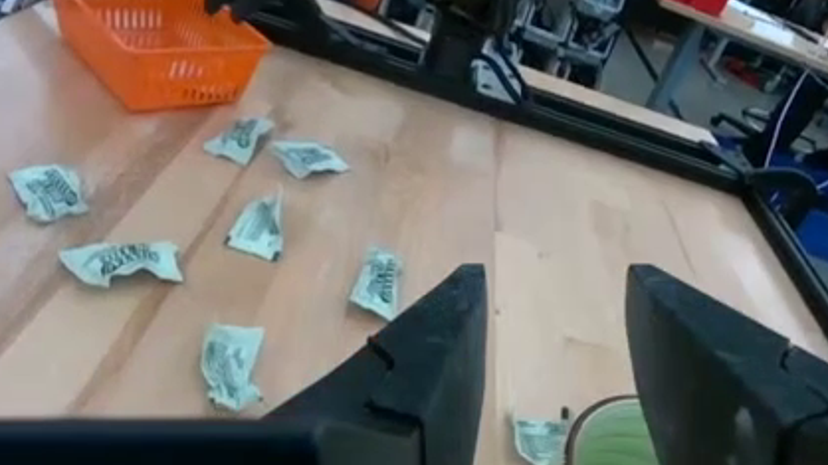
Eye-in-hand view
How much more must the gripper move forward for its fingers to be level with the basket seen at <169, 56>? 353 mm
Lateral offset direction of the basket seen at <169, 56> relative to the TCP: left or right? Left
